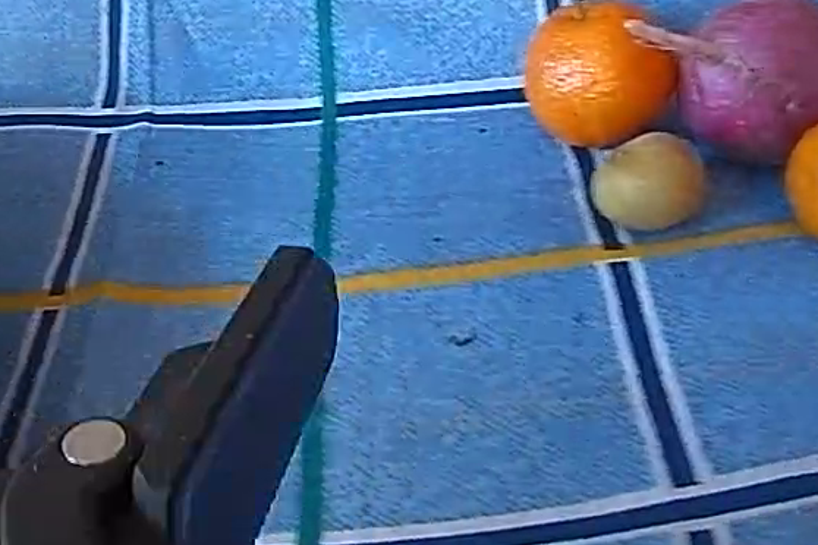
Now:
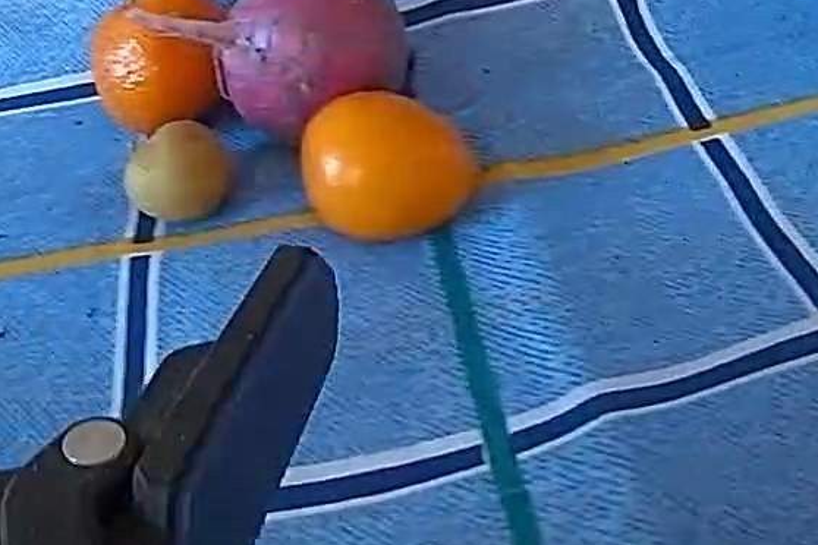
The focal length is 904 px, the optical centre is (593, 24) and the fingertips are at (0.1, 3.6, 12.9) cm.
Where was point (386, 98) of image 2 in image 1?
out of view
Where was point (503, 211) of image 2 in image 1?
out of view
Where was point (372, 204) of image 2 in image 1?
out of view
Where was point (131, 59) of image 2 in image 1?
[594, 69]
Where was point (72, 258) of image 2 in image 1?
[539, 263]
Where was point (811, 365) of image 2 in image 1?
out of view
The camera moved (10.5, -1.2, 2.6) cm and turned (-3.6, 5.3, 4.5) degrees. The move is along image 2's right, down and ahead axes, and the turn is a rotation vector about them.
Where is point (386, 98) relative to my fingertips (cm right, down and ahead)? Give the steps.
Same point in image 1: out of view, so can't triangulate
Depth ≈ 21.3 cm
Right of the camera = (x - centre x) * depth / focal length = (386 - 593) * 21.3 / 904 = -4.9 cm
Down from the camera = (y - centre y) * depth / focal length = (98 - 24) * 21.3 / 904 = 1.7 cm
Offset = (right, down, depth) - fingertips = (-4.9, 1.7, 21.3) - (0.1, 3.6, 12.9) = (-5.0, -1.9, 8.4) cm
Would closing now pinch that exact spot? no
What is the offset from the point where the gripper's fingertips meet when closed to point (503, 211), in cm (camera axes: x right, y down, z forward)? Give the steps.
Same point in image 1: out of view, so can't triangulate
Depth ≈ 22.2 cm
Right of the camera = (x - centre x) * depth / focal length = (503 - 593) * 22.2 / 904 = -2.2 cm
Down from the camera = (y - centre y) * depth / focal length = (211 - 24) * 22.2 / 904 = 4.6 cm
Offset = (right, down, depth) - fingertips = (-2.2, 4.6, 22.2) - (0.1, 3.6, 12.9) = (-2.3, 1.0, 9.3) cm
Would closing now pinch that exact spot? no
